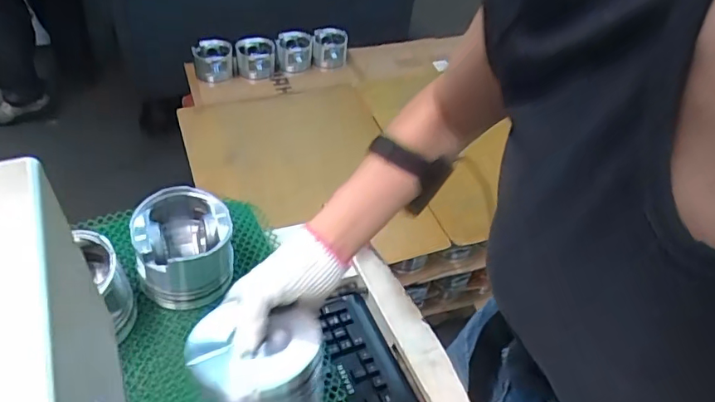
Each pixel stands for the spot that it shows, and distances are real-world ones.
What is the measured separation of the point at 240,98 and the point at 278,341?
1156 millimetres

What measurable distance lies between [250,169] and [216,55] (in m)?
0.35

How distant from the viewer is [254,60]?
159.0cm

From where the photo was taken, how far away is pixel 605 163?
0.26 metres

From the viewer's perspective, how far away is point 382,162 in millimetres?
501

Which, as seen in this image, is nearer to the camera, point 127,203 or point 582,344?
point 582,344

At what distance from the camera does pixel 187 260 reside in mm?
555

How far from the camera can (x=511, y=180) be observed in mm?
324

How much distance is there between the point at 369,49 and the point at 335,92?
34.1 centimetres

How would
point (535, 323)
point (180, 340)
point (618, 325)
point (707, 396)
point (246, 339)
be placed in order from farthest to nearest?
point (180, 340) → point (246, 339) → point (535, 323) → point (618, 325) → point (707, 396)

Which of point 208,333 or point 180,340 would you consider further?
point 180,340

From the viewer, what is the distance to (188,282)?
587mm

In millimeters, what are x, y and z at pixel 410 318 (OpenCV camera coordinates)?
(75, 166, 745)

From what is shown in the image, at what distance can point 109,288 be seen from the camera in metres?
0.56

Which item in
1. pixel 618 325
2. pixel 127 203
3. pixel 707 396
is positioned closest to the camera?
pixel 707 396

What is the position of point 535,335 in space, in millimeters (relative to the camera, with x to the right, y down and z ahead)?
(105, 79, 310)

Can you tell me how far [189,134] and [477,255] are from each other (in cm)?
83.3

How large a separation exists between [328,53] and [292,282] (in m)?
1.36

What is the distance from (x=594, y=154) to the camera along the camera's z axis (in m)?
0.26

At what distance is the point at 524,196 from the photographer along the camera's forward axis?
0.31 meters

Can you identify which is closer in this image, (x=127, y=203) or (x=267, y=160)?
(x=267, y=160)

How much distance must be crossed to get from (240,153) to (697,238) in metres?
1.40

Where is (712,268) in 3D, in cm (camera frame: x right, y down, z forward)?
(15.1, 2.9, 22.4)
